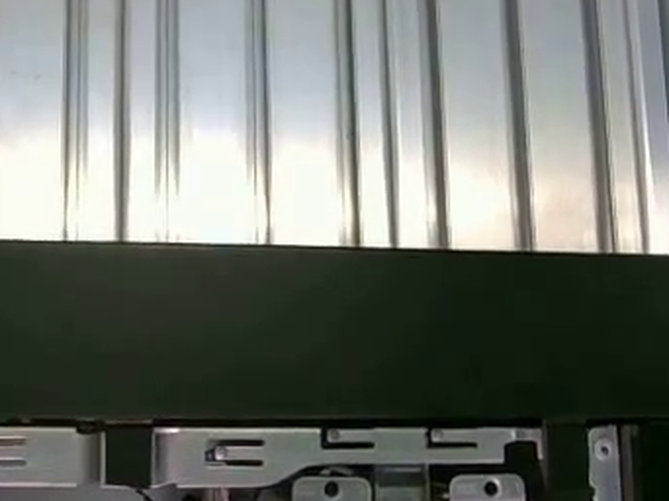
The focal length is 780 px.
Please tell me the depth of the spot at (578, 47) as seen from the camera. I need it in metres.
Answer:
0.39m
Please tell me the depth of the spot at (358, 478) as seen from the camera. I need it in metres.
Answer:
0.17m
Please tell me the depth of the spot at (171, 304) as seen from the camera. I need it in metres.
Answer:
0.15m
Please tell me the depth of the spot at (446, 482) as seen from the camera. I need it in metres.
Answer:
0.17m
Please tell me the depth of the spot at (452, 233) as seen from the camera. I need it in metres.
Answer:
0.36m
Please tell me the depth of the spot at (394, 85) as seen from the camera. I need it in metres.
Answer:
0.37m
